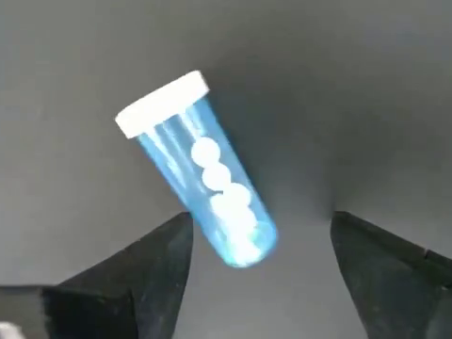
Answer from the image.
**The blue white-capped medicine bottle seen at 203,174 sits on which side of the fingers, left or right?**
left

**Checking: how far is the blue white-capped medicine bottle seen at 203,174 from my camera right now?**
about 9.3cm

